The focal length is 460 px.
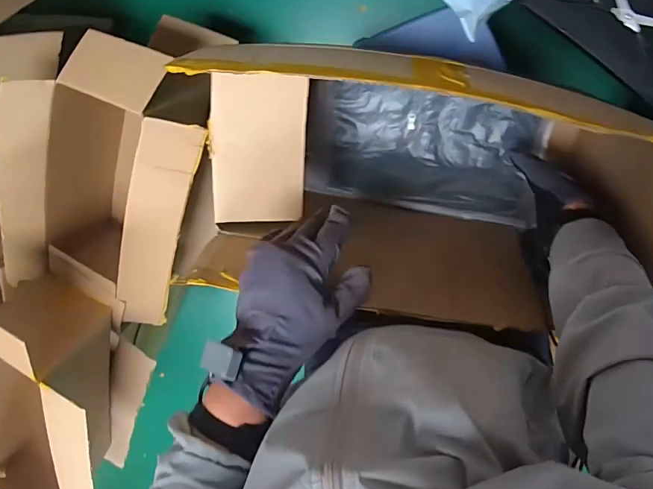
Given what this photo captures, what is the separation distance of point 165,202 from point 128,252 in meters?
0.147

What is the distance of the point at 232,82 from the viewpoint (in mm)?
523

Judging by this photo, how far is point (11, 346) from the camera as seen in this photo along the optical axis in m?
0.645

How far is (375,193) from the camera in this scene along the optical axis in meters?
0.719

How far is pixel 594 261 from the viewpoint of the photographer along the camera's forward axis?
1.195ft

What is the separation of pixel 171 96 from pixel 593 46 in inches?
25.60

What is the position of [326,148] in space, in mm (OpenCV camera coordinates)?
(-3, -163, 768)

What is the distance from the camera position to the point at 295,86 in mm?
534

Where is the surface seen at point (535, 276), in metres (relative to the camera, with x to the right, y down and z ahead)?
(0.238, 0.033, 0.488)

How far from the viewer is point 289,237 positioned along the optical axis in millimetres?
470

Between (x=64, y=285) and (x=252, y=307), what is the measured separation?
78.8cm

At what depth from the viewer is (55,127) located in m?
1.037

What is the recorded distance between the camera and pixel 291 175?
574mm

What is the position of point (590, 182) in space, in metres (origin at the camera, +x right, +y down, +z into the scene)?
(0.329, -0.090, 0.512)

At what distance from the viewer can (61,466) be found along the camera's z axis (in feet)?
2.691
